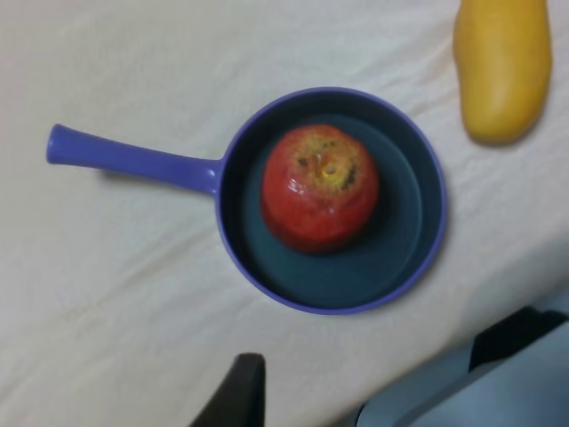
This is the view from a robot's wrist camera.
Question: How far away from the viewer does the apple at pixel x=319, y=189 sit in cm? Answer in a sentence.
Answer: The distance from the camera to the apple at pixel x=319, y=189 comes out to 29.5 centimetres.

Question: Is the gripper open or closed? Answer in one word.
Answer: Open

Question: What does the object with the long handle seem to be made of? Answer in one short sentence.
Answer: It seems to be made of plastic.

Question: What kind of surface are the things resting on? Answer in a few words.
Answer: A pale, cloth-like surface

